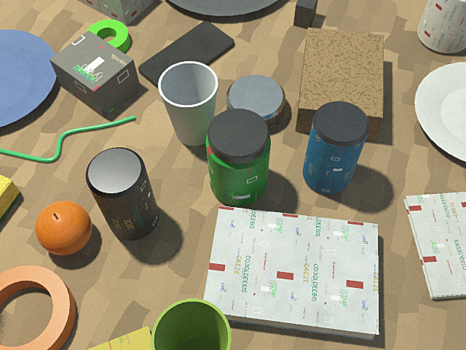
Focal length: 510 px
Question: From the camera, how far is the phone seen at <188, 48>?
a. 550 millimetres b. 810 millimetres
Answer: b

Question: gripper aperture needed for the can seen at <123, 192>?
a. 62 millimetres b. 130 millimetres
Answer: a

Question: Do you know how wide the cup seen at <189, 91> is?
a. 35 millimetres b. 119 millimetres c. 65 millimetres
Answer: c

Question: In the real world, how long is the cup seen at <189, 91>?
a. 116 millimetres b. 77 millimetres
Answer: a

Question: I'm wondering how far the can seen at <123, 192> is from the box seen at <341, 75>.
a. 743 millimetres b. 356 millimetres
Answer: b

